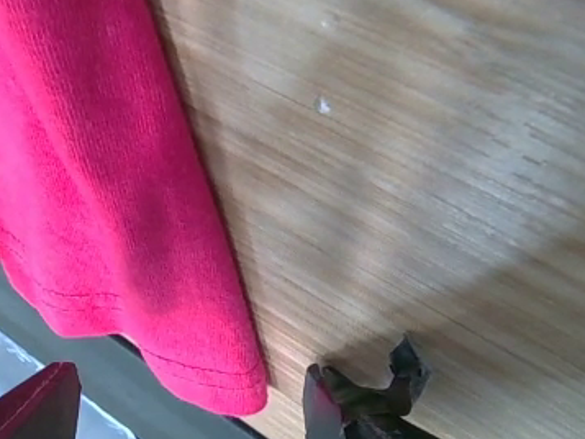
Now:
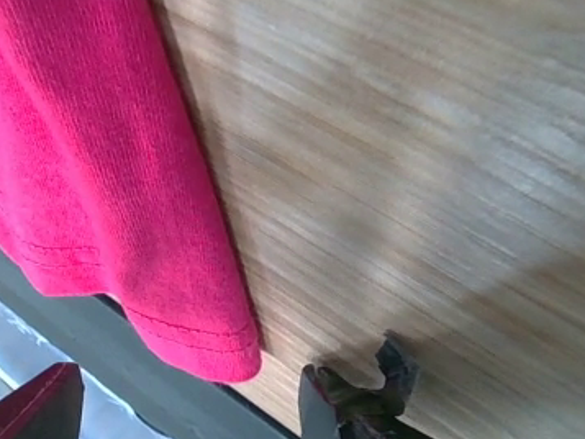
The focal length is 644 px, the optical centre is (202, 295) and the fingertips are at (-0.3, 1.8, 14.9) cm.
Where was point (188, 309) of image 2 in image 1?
[204, 353]
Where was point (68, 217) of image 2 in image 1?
[88, 267]
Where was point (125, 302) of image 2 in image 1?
[143, 345]
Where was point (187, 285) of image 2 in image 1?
[204, 332]
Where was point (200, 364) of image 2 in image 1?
[213, 400]
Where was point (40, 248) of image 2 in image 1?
[60, 295]
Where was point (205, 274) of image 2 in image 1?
[221, 323]
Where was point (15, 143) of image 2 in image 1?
[45, 206]
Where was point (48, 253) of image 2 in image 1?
[68, 299]
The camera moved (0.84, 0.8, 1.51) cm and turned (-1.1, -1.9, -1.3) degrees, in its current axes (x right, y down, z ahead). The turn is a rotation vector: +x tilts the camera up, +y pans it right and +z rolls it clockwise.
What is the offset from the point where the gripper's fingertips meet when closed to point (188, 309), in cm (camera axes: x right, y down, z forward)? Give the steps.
In image 1: (204, 353)
Lens distortion: small
Without the rotation = (204, 353) rotated by (1.1, 1.9, 1.3) degrees = (224, 341)
Shift in x = 224 − 188 = 36 px
Pixels from centre = 224 − 202 = 22 px
Depth = (focal length × move right − pixels from centre × move ahead) ÷ shift = (644 × 0.84 − 22 × 1.51) ÷ 36 = (540.96 − 33.22) ÷ 36 = 507.74 ÷ 36 = 14.1 cm
Right of the camera = (x − centre x) × depth ÷ focal length = (188 − 202) × 14.1 ÷ 644 = -0.3 cm
Down from the camera = (y − centre y) × depth ÷ focal length = (309 − 295) × 14.1 ÷ 644 = 0.3 cm
From the fingertips = (right, down, depth) − fingertips = (-0.3, 0.3, 14.1) − (-0.3, 1.8, 14.9) = (0.0, -1.5, -0.8) cm
If I closed now, would that point be between the fingertips? maybe
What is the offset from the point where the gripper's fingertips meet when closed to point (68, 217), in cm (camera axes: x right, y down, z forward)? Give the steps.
In image 1: (88, 267)
Lens distortion: small
Without the rotation = (88, 267) rotated by (1.1, 1.9, 1.3) degrees = (111, 252)
Shift in x = 111 − 68 = 43 px
Pixels from centre = 111 − 202 = -91 px
Depth = (focal length × move right − pixels from centre × move ahead) ÷ shift = (644 × 0.84 − (-91) × 1.51) ÷ 43 = (540.96 − (-137.41)) ÷ 43 = 678.37 ÷ 43 = 15.8 cm
Right of the camera = (x − centre x) × depth ÷ focal length = (68 − 202) × 15.8 ÷ 644 = -3.3 cm
Down from the camera = (y − centre y) × depth ÷ focal length = (217 − 295) × 15.8 ÷ 644 = -1.9 cm
From the fingertips = (right, down, depth) − fingertips = (-3.3, -1.9, 15.8) − (-0.3, 1.8, 14.9) = (-3.0, -3.7, 0.9) cm
If I closed now, would that point be between the fingertips? no
